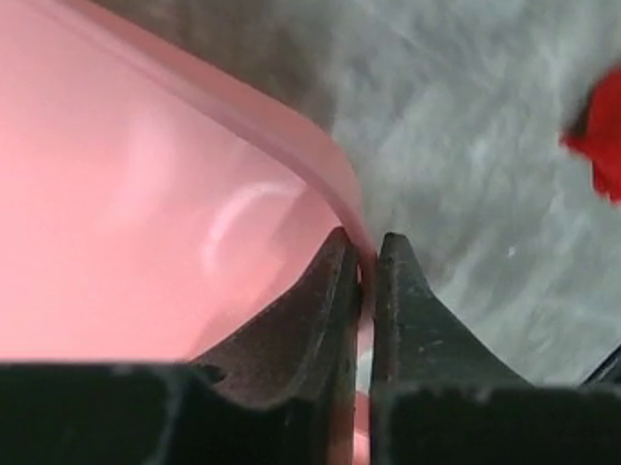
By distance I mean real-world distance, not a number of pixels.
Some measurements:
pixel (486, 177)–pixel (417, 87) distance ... 0.040 metres
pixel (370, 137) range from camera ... 0.181 metres
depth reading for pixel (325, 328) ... 0.094 metres
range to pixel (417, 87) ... 0.172 metres
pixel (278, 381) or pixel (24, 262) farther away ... pixel (24, 262)
